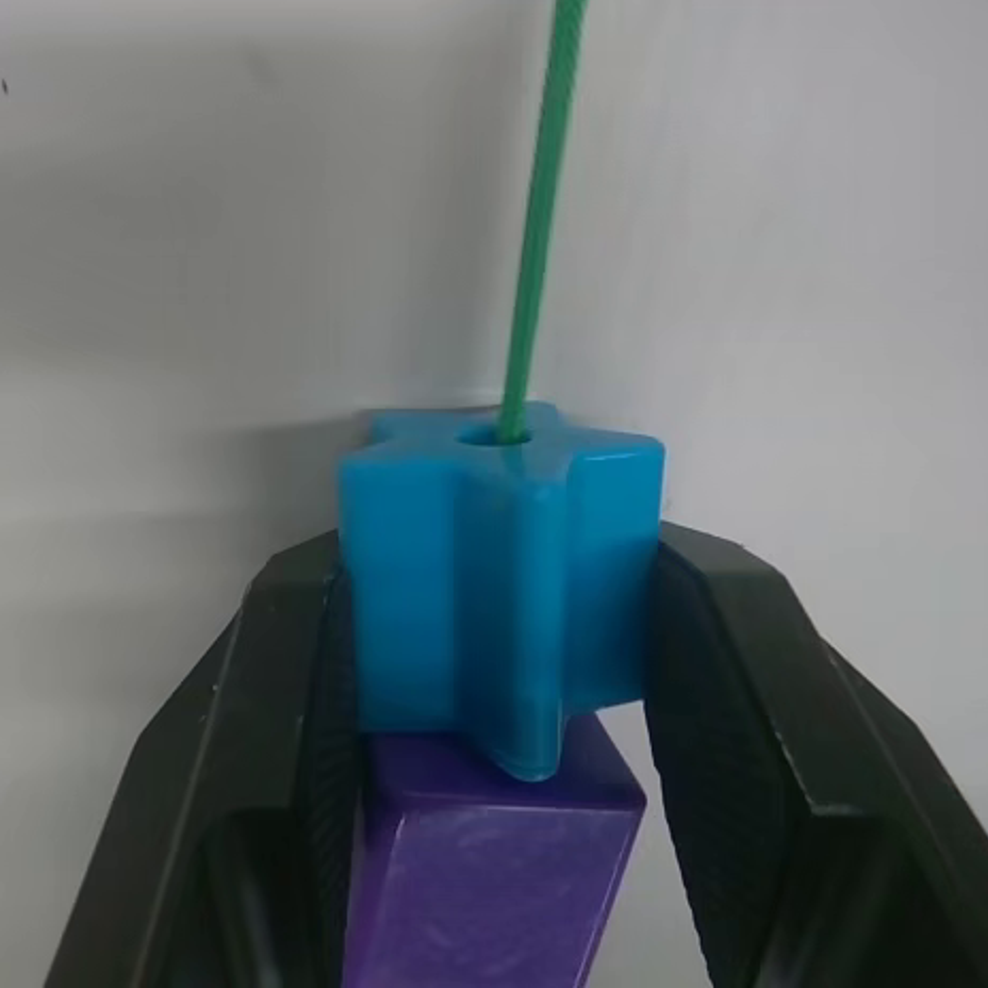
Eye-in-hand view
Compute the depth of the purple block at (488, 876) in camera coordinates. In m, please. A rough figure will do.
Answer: 0.08 m
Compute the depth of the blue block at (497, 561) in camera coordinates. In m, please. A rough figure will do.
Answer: 0.08 m
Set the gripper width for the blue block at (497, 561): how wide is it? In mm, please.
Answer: 30 mm
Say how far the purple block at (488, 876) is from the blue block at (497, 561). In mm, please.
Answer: 34 mm
